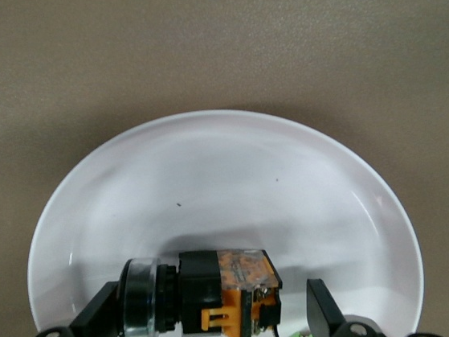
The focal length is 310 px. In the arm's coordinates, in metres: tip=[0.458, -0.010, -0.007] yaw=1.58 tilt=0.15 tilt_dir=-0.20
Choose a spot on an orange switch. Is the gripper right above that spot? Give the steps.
Orange switch: pixel (210, 296)
Spot straight below the gripper: (215, 285)
Offset right in the image ≈ 0.002 m
Offset up in the image ≈ 0.019 m (as if seen from straight overhead; perspective puts the point's pixel below the landing spot)
Image right, in the arm's axes = (cos(yaw), sin(yaw)) = (cos(1.58), sin(1.58)) = (-0.009, 1.000)
Image up, in the arm's axes = (-sin(yaw), cos(yaw)) = (-1.000, -0.009)
Move = offset right × image right + offset up × image up = 0.002 × (-0.009, 1.000) + 0.019 × (-1.000, -0.009) = (-0.019, 0.002) m
Target = tip + move = (0.458, -0.010) + (-0.019, 0.002) = (0.439, -0.008) m
Distance to move = √((-0.019)² + 0.002²) = 0.019 m
Lined up (within 0.02 m)? 0.019 < 0.02, so yes
